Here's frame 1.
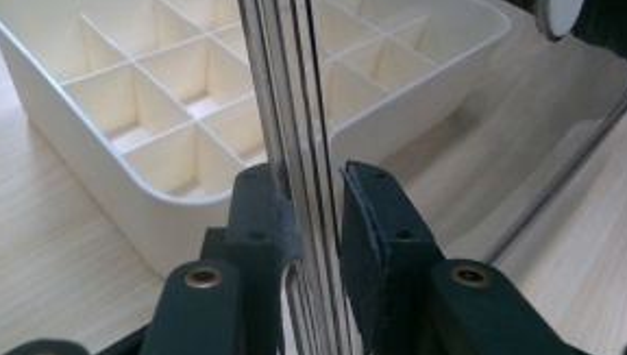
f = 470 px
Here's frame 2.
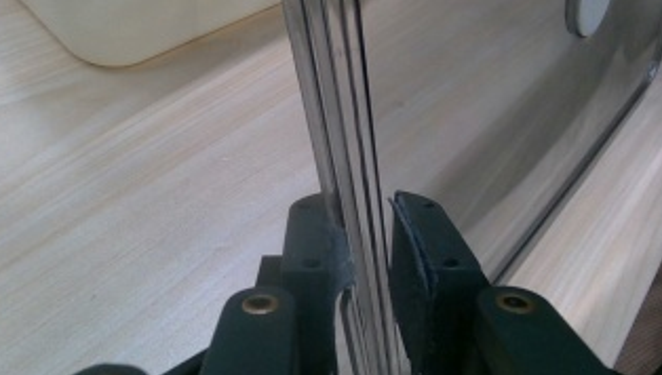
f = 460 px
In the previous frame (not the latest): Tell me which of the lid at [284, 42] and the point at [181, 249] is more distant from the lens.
Comparing how far the lid at [284, 42] and the point at [181, 249] are from the camera, the farther is the point at [181, 249].
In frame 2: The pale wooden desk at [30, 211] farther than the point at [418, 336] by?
Seen from the camera, the pale wooden desk at [30, 211] lies further off than the point at [418, 336] by about 9.3 cm.
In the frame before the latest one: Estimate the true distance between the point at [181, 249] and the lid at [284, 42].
The segment joining the point at [181, 249] and the lid at [284, 42] has a length of 15.2 cm.
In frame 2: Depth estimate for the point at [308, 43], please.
From where the picture was taken, the point at [308, 43] is about 7.5 cm away.
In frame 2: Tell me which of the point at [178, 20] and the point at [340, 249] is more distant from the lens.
Of the point at [178, 20] and the point at [340, 249], the camera is farther from the point at [178, 20].
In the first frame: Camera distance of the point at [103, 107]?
The point at [103, 107] appears at a camera distance of 27.2 cm.
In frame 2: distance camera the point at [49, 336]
Looking through the camera, the point at [49, 336] is about 15.3 cm away.
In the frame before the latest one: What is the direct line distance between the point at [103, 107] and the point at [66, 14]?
The distance from the point at [103, 107] to the point at [66, 14] is 7.1 cm.
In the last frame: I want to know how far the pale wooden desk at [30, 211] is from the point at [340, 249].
From the pale wooden desk at [30, 211] to the point at [340, 249] it is 14.9 cm.
